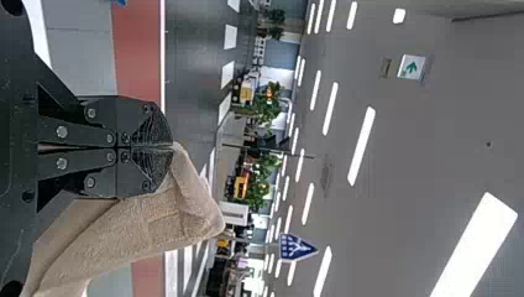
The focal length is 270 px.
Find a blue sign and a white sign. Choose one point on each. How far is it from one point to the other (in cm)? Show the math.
Blue sign: pixel (297, 248), depth ≈ 332.1 cm
White sign: pixel (412, 66), depth ≈ 268.7 cm
Offset in the image plane ≈ 233.8 cm
Depth offset = 332.1 − 268.7 = 63.4 cm
Total distance = √(offset in the image plane² + depth offset²) = √(233.8² + 63.4²) = 242.2 cm
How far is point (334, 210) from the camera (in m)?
5.083
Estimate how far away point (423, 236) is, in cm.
242.4
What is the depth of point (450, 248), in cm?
207.9
